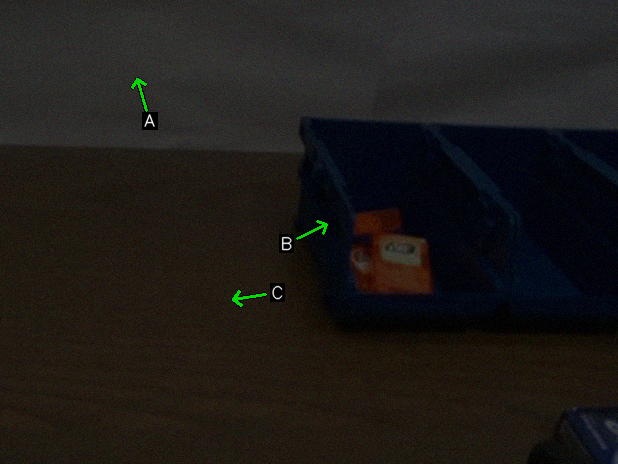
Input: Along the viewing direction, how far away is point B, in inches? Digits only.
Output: 16.6
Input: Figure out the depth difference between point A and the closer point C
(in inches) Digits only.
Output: 5.8
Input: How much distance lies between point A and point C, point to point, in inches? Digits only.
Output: 10.1
